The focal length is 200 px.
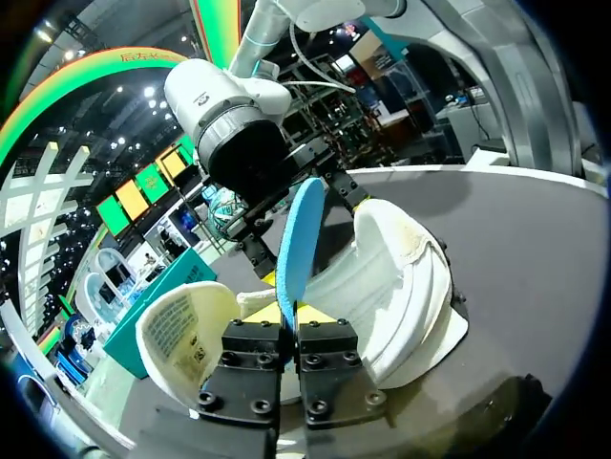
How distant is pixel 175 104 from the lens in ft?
0.67

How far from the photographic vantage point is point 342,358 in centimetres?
6.8

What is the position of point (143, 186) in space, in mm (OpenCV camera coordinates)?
(-5004, -1338, 5062)

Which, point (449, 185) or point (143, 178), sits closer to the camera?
point (449, 185)

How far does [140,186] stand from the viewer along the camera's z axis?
5.03m

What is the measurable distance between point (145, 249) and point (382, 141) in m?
6.78

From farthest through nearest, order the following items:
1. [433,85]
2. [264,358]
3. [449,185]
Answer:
1. [433,85]
2. [449,185]
3. [264,358]

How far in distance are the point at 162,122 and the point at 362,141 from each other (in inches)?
226.34

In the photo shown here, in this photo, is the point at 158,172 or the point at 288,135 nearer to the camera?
the point at 288,135

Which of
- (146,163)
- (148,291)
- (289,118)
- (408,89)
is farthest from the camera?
(146,163)

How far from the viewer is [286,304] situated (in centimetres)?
10.2

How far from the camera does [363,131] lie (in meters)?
2.59

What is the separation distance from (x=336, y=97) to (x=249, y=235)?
2761 mm

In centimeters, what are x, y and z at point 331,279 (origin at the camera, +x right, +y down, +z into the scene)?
(2.5, 3.9, 14.8)

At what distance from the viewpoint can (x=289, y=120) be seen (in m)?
2.19

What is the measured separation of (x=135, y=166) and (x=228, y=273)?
271.50 inches

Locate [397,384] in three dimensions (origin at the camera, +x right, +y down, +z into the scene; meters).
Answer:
(0.074, 0.117, 0.103)

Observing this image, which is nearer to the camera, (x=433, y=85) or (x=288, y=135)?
(x=433, y=85)

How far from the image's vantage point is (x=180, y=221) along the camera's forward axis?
16.029ft

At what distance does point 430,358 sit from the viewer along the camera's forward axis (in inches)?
4.00

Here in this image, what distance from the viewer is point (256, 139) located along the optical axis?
0.14 m

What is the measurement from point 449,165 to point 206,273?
719 mm

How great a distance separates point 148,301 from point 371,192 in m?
0.54
